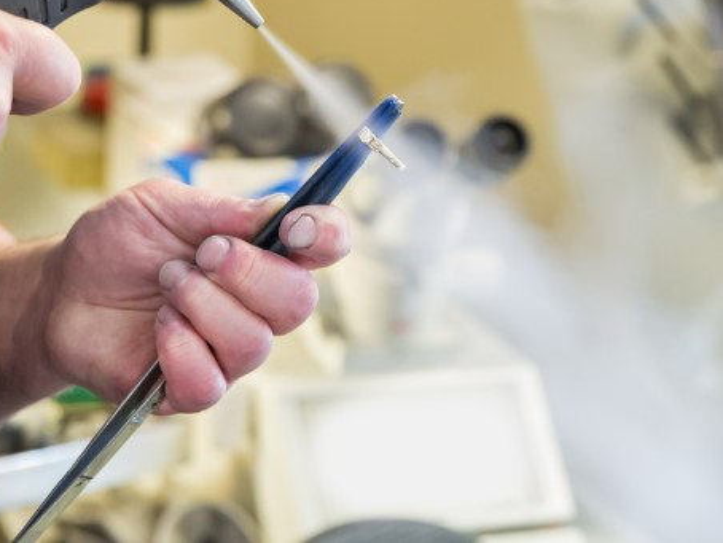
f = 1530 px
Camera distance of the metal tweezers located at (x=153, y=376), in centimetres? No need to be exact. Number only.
62

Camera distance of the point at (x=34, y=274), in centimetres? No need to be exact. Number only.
70

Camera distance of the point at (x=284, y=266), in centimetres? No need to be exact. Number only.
61

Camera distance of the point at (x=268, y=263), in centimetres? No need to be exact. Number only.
61

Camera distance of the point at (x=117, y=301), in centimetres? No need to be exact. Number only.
67

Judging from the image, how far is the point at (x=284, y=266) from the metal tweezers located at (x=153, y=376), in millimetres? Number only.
71

